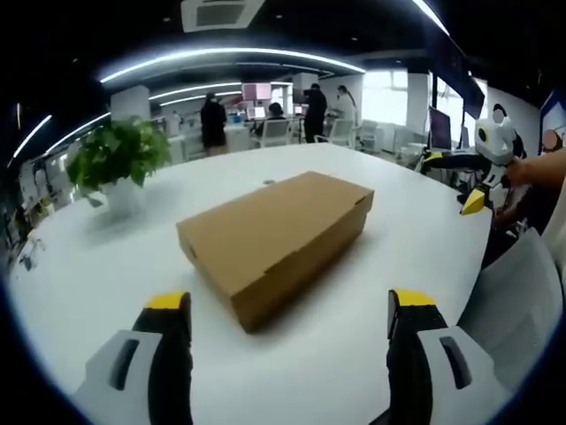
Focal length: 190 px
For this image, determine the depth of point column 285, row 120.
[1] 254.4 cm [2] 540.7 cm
[1]
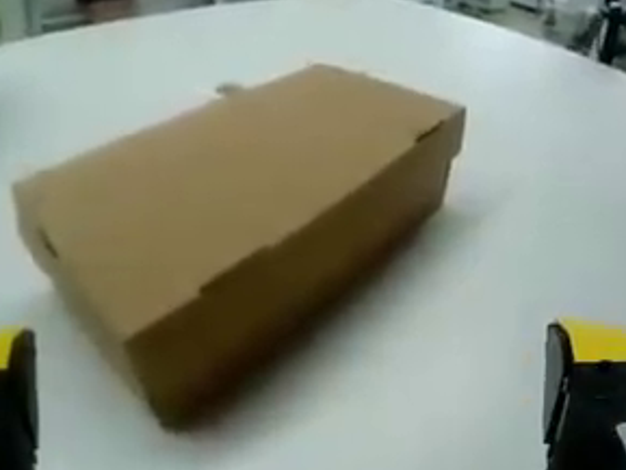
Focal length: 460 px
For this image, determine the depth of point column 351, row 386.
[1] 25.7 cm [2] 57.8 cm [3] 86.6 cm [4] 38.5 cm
[1]
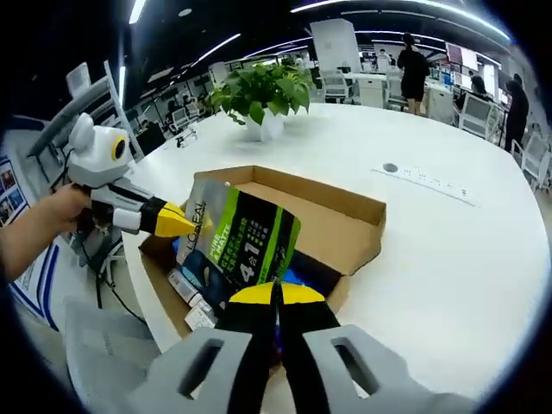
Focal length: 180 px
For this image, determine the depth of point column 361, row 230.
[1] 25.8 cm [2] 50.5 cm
[1]
